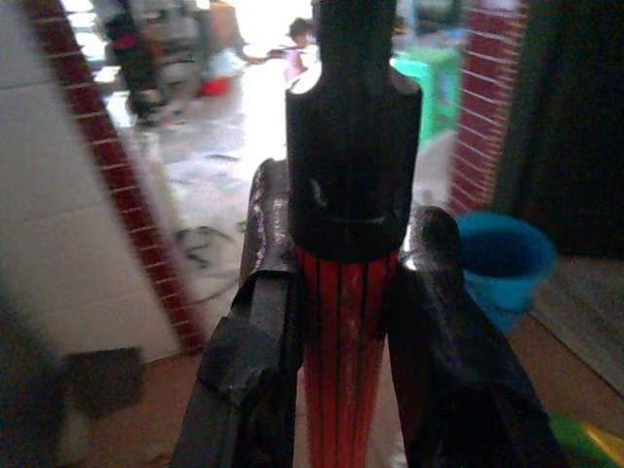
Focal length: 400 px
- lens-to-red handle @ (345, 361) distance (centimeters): 8.8
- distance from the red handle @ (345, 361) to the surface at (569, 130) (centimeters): 114.7
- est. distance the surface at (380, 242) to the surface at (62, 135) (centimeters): 79.0
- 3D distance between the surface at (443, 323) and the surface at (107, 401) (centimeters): 108.0
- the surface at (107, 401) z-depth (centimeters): 93.2
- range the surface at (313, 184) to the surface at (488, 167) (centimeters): 113.6
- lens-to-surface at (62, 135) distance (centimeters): 69.1
